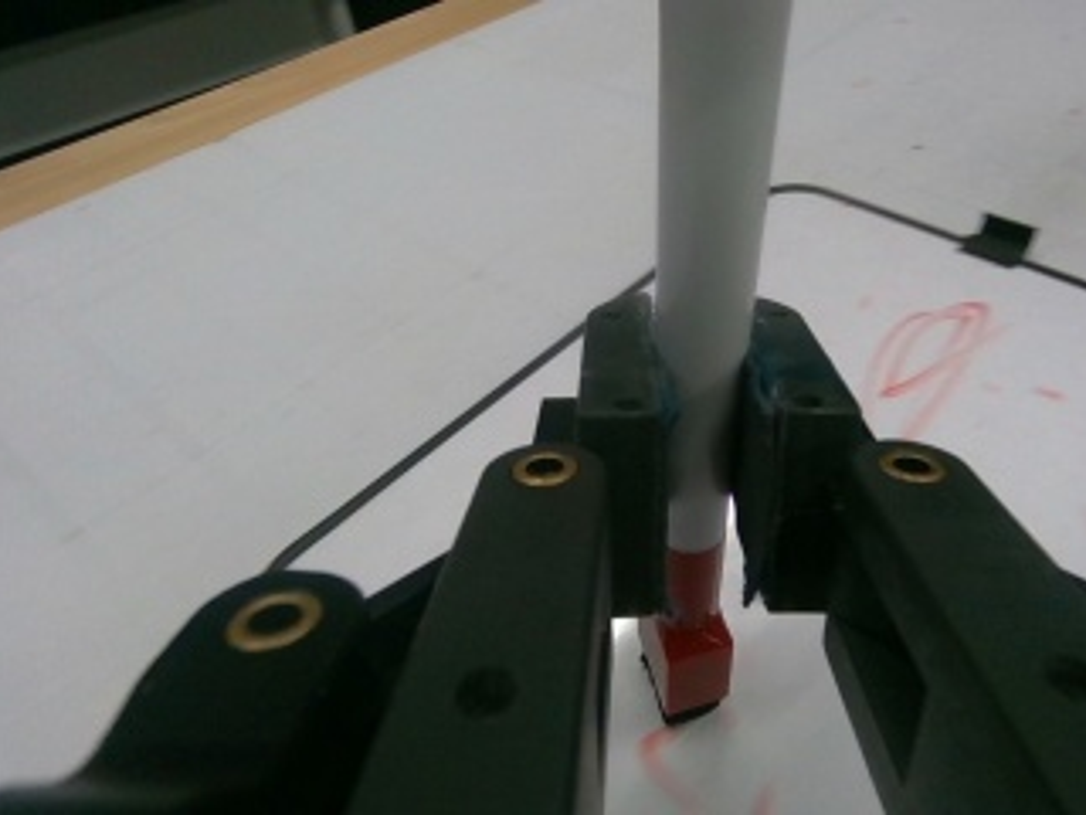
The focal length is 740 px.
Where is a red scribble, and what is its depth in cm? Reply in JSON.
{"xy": [894, 382], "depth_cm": 18.0}
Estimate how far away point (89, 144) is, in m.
0.335
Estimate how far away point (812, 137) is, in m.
0.276
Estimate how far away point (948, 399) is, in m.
0.175
